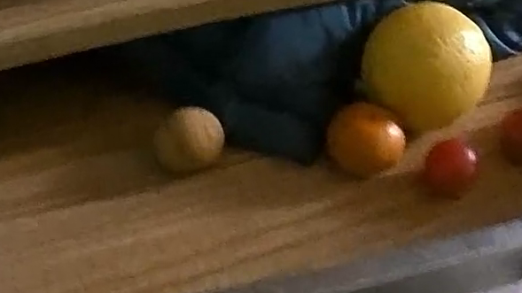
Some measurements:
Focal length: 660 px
> Is the gripper opening of 2 centimetres wide enough to fit around the dimpled lemon located at (427, 59)? Return JSON.
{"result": false}
> In this wrist photo, which way must the dimpled lemon located at (427, 59) be shifted sideways to sit at the horizontal centre? Return JSON.
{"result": "left"}
